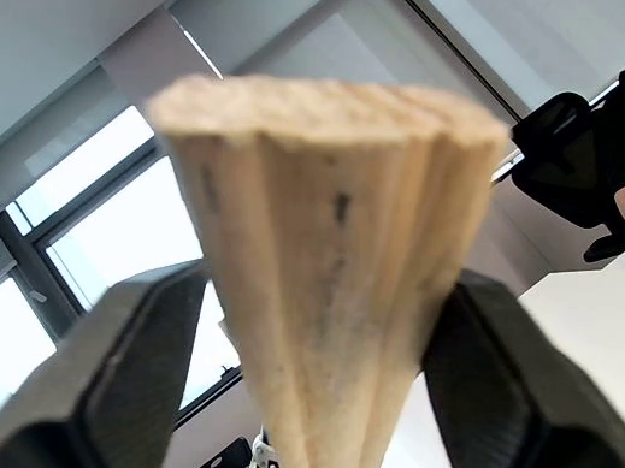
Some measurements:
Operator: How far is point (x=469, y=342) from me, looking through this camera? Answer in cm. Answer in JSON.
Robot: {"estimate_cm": 6.7}
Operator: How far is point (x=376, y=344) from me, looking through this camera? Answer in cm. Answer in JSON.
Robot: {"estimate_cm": 7.7}
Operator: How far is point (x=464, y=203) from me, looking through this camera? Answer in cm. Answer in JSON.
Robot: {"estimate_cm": 6.4}
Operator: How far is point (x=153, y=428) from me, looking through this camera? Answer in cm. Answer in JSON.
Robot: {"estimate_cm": 6.7}
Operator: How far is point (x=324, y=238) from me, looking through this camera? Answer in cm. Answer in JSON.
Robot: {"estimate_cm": 6.1}
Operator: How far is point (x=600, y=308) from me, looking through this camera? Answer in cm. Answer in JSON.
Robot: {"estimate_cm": 60.9}
